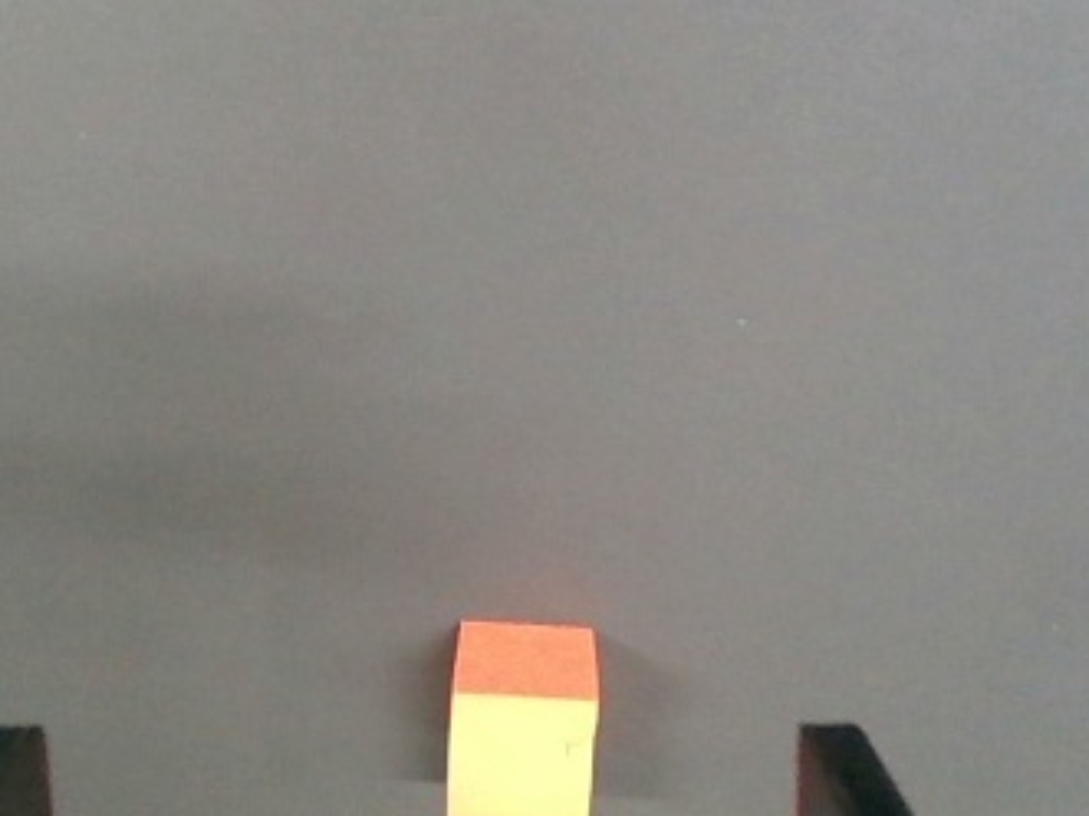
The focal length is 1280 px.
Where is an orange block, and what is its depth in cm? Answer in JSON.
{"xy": [521, 676], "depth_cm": 52.8}
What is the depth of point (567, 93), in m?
0.506
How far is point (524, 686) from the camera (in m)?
0.520
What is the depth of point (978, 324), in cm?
52.2
